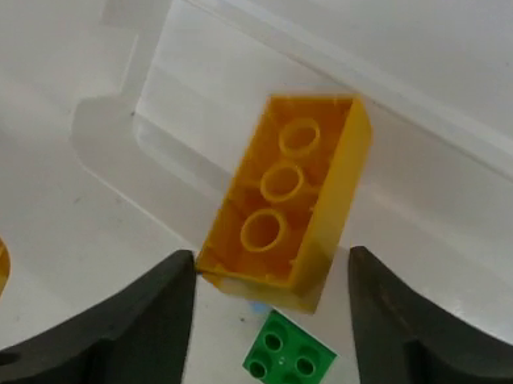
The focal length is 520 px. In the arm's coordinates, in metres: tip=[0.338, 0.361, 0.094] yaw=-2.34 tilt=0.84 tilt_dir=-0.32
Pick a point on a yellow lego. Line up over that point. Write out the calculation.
Yellow lego: at (274, 237)
Going straight down, the gripper lands at: (271, 258)
Gap right in the image ≈ 0.001 m
Gap up in the image ≈ 0.006 m
Image right, in the arm's axes = (cos(yaw), sin(yaw)) = (cos(-2.34), sin(-2.34)) = (-0.696, -0.718)
Image up, in the arm's axes = (-sin(yaw), cos(yaw)) = (0.718, -0.696)
Move = gap right × image right + gap up × image up = 0.001 × (-0.696, -0.718) + 0.006 × (0.718, -0.696) = (0.004, -0.005) m
Goal = tip + move = (0.338, 0.361) + (0.004, -0.005) = (0.342, 0.356) m
Distance to move = √(0.004² + (-0.005)²) = 0.006 m
Lined up before moving (within 0.02 m)? 0.006 < 0.02, so yes
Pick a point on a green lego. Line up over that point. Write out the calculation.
Green lego: at (288, 359)
Going straight down, the gripper lands at: (271, 258)
Gap right in the image ≈ -0.019 m (as if seen from straight overhead; perspective puts the point's pixel right of the landing spot)
Gap up in the image ≈ -0.056 m
Image right, in the arm's axes = (cos(yaw), sin(yaw)) = (cos(-2.34), sin(-2.34)) = (-0.696, -0.718)
Image up, in the arm's axes = (-sin(yaw), cos(yaw)) = (0.718, -0.696)
Move = gap right × image right + gap up × image up = -0.019 × (-0.696, -0.718) + (-0.056) × (0.718, -0.696) = (-0.027, 0.053) m
Goal = tip + move = (0.338, 0.361) + (-0.027, 0.053) = (0.311, 0.414) m
Distance to move = √((-0.027)² + 0.053²) = 0.059 m
Lined up before moving (within 0.02 m)? 0.059 ≥ 0.02, so no
